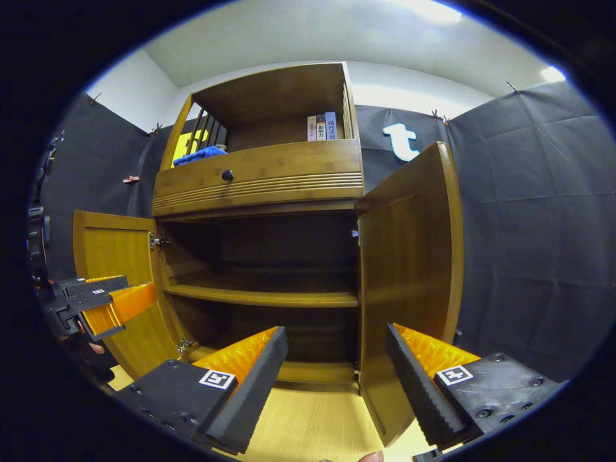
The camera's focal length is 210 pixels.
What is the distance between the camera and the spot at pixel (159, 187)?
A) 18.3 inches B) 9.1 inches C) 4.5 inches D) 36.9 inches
A
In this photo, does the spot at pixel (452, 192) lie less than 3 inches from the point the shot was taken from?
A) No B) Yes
A
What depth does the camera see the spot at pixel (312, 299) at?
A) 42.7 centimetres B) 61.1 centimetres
A
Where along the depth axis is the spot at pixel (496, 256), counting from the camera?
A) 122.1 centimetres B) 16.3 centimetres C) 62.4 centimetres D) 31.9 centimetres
C
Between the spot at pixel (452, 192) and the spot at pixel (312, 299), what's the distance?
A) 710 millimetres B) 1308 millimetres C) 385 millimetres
C
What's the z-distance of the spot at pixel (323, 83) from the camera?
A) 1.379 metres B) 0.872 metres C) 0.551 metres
C
